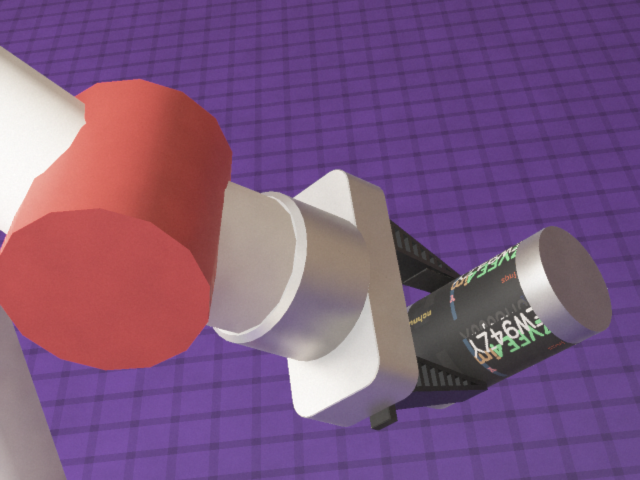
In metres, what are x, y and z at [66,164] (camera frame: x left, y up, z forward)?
(0.100, 0.030, 0.438)

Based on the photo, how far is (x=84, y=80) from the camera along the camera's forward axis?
1637 mm

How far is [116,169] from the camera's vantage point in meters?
0.43

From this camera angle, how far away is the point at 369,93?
1.52 m

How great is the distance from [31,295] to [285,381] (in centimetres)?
68.6

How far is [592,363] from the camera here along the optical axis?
3.547 feet

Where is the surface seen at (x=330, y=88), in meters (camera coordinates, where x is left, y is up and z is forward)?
(-0.014, 0.209, 1.538)

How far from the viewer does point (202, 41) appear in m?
1.69

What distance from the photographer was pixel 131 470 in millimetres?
1044

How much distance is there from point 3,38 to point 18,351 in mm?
1240

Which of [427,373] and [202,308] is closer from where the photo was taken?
[202,308]

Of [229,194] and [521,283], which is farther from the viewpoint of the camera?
[521,283]

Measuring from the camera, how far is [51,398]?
3.709 feet

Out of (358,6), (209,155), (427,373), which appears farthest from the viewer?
(358,6)

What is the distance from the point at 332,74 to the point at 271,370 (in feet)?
1.89

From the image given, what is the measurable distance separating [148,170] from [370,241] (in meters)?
0.14

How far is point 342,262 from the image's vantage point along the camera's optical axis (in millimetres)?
510

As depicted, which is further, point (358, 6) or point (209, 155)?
point (358, 6)

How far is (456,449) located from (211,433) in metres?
0.23

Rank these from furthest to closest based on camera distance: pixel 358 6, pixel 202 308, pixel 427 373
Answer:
pixel 358 6 → pixel 427 373 → pixel 202 308

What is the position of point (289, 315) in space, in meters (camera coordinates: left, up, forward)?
(0.014, -0.034, 0.497)

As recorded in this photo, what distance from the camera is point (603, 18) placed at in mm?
1600

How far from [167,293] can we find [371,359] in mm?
116
